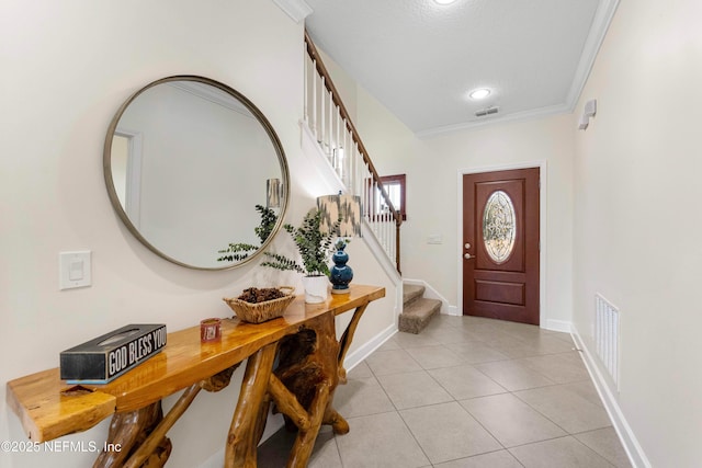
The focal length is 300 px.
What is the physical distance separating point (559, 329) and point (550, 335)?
0.29 m

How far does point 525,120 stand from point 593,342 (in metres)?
2.67

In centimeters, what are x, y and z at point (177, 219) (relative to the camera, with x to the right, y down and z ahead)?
(-76, -6, 130)

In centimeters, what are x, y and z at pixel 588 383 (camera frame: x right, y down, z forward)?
(186, 117, 234)

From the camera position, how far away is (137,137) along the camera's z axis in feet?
3.83

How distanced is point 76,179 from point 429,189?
13.1 ft

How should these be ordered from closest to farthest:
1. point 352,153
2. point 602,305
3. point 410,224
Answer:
point 602,305
point 352,153
point 410,224

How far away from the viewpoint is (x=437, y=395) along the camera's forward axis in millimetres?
2176

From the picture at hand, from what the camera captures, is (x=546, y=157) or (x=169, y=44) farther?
(x=546, y=157)

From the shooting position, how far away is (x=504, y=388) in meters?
2.25

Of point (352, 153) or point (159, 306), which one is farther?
point (352, 153)

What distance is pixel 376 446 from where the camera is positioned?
65.2 inches

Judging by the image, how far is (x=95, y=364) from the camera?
80 centimetres

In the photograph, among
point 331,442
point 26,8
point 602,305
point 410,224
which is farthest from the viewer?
point 410,224

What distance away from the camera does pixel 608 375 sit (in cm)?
203

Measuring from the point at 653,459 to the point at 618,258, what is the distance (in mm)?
1026

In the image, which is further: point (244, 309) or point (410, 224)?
point (410, 224)

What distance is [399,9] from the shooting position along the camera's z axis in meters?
2.00

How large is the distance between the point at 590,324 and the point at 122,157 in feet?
11.1

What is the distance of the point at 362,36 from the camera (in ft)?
7.52

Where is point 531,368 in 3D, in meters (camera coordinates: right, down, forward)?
(1.57, 1.17, 2.59)

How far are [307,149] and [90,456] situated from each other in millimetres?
1844

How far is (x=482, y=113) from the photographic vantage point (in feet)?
12.1
